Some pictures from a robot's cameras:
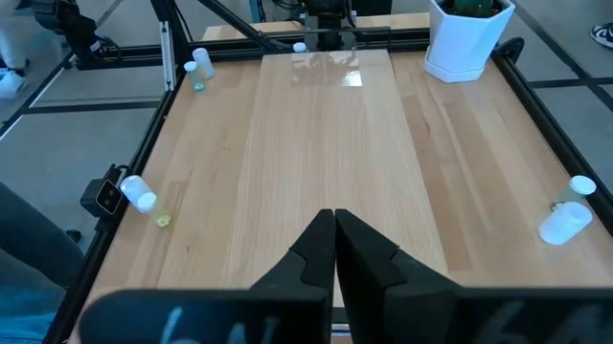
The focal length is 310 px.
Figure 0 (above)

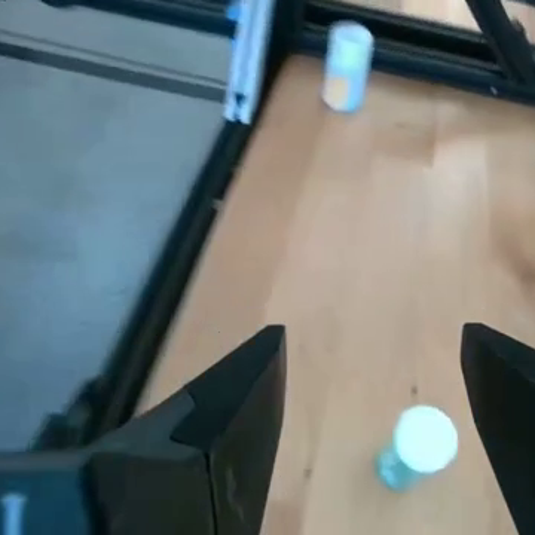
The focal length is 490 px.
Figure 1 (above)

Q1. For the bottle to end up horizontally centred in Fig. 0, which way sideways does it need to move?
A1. Right.

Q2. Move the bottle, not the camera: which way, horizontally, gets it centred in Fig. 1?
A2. Left.

